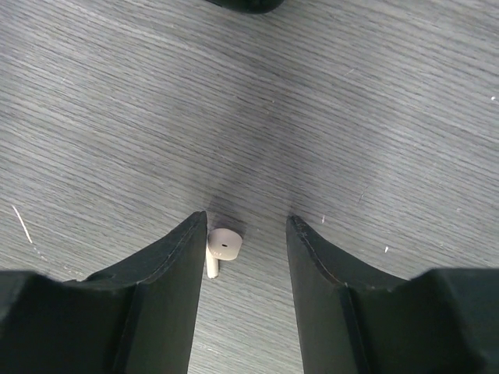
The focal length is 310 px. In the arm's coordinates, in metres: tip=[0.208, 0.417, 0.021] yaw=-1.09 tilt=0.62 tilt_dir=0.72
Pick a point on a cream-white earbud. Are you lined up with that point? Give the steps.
Cream-white earbud: pixel (224, 243)
Going straight down, the gripper lands at: (246, 220)
Error right in the image ~ -0.011 m
Error up in the image ~ -0.013 m
Image right, in the arm's axes = (cos(yaw), sin(yaw)) = (cos(-1.09), sin(-1.09)) = (0.462, -0.887)
Image up, in the arm's axes = (-sin(yaw), cos(yaw)) = (0.887, 0.462)
Move = error right * image right + error up * image up = -0.011 * (0.462, -0.887) + (-0.013) * (0.887, 0.462) = (-0.017, 0.004) m
New position = tip + move = (0.208, 0.417) + (-0.017, 0.004) = (0.191, 0.421) m
Length of the move = sqrt((-0.017)**2 + 0.004**2) = 0.017 m
Lined up (within 0.02 m)? 0.017 < 0.02, so yes
